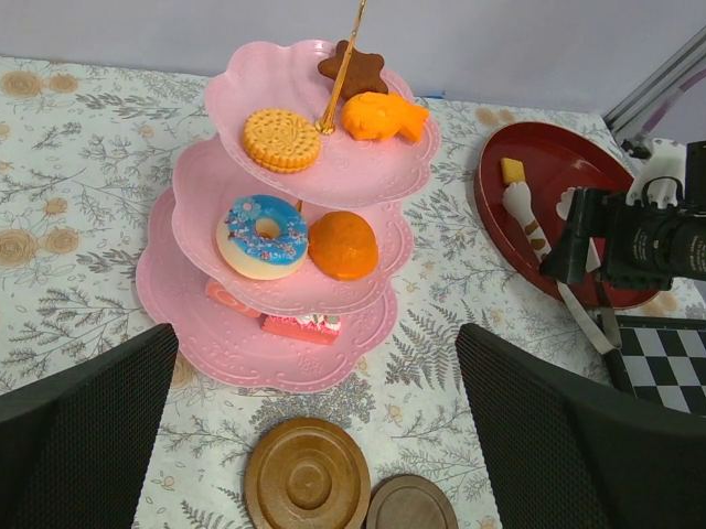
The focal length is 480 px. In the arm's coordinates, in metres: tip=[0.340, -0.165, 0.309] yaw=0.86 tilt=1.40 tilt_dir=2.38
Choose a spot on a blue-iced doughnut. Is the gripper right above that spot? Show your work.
Blue-iced doughnut: pixel (263, 225)
Where the gripper would land: (218, 458)
Error right in the picture ~ 0.002 m
Error up in the picture ~ 0.148 m
Picture right, in the arm's axes = (cos(yaw), sin(yaw)) = (cos(0.86), sin(0.86)) = (0.652, 0.758)
Picture up, in the arm's axes = (-sin(yaw), cos(yaw)) = (-0.758, 0.652)
Move = error right * picture right + error up * picture up = 0.002 * (0.652, 0.758) + 0.148 * (-0.758, 0.652) = (-0.111, 0.098) m
Goal = tip + move = (0.340, -0.165) + (-0.111, 0.098) = (0.229, -0.067) m
Length of the move = sqrt((-0.111)**2 + 0.098**2) = 0.148 m
Lined up (within 0.02 m)? 0.148 >= 0.02, so no
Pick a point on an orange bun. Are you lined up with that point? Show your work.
Orange bun: pixel (341, 236)
Where the gripper would land: (218, 458)
Error right in the picture ~ 0.065 m
Error up in the picture ~ 0.153 m
Picture right, in the arm's axes = (cos(yaw), sin(yaw)) = (cos(0.86), sin(0.86)) = (0.652, 0.758)
Picture up, in the arm's axes = (-sin(yaw), cos(yaw)) = (-0.758, 0.652)
Move = error right * picture right + error up * picture up = 0.065 * (0.652, 0.758) + 0.153 * (-0.758, 0.652) = (-0.074, 0.149) m
Goal = tip + move = (0.340, -0.165) + (-0.074, 0.149) = (0.266, -0.016) m
Length of the move = sqrt((-0.074)**2 + 0.149**2) = 0.166 m
Lined up (within 0.02 m)? 0.166 >= 0.02, so no
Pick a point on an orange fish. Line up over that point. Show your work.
Orange fish: pixel (380, 115)
Where the gripper would land: (218, 458)
Error right in the picture ~ 0.059 m
Error up in the picture ~ 0.187 m
Picture right, in the arm's axes = (cos(yaw), sin(yaw)) = (cos(0.86), sin(0.86)) = (0.652, 0.758)
Picture up, in the arm's axes = (-sin(yaw), cos(yaw)) = (-0.758, 0.652)
Move = error right * picture right + error up * picture up = 0.059 * (0.652, 0.758) + 0.187 * (-0.758, 0.652) = (-0.103, 0.167) m
Goal = tip + move = (0.340, -0.165) + (-0.103, 0.167) = (0.237, 0.002) m
Length of the move = sqrt((-0.103)**2 + 0.167**2) = 0.196 m
Already lined up (within 0.02 m)? 0.196 >= 0.02, so no
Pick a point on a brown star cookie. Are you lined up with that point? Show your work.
Brown star cookie: pixel (366, 63)
Where the gripper would land: (218, 458)
Error right in the picture ~ 0.052 m
Error up in the picture ~ 0.234 m
Picture right, in the arm's axes = (cos(yaw), sin(yaw)) = (cos(0.86), sin(0.86)) = (0.652, 0.758)
Picture up, in the arm's axes = (-sin(yaw), cos(yaw)) = (-0.758, 0.652)
Move = error right * picture right + error up * picture up = 0.052 * (0.652, 0.758) + 0.234 * (-0.758, 0.652) = (-0.143, 0.192) m
Goal = tip + move = (0.340, -0.165) + (-0.143, 0.192) = (0.197, 0.027) m
Length of the move = sqrt((-0.143)**2 + 0.192**2) = 0.239 m
Lined up (within 0.02 m)? 0.239 >= 0.02, so no
